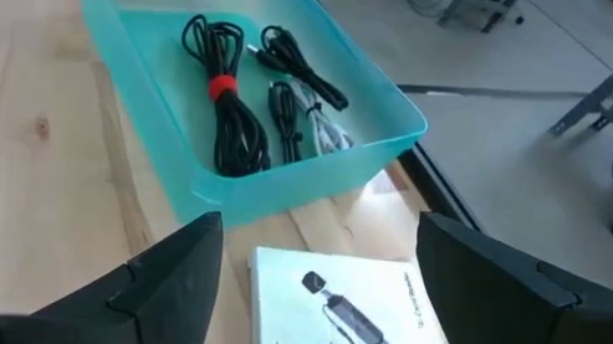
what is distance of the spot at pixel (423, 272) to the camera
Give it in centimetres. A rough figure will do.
10
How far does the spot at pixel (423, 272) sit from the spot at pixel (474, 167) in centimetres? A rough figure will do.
212
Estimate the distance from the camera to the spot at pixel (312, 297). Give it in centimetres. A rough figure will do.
23
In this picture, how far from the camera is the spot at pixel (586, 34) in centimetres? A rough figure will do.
402
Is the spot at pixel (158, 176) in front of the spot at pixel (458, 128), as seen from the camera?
yes
